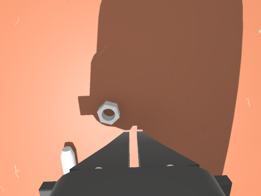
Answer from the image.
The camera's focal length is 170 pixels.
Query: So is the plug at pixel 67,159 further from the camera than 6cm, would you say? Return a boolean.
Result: true
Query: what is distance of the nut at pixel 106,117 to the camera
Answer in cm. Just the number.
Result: 13.9
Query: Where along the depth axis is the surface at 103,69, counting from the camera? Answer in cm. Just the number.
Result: 13.0
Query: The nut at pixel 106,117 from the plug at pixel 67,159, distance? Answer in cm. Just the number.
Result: 5.0
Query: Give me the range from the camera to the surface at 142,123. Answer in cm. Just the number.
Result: 14.6
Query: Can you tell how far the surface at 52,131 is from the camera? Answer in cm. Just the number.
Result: 14.8
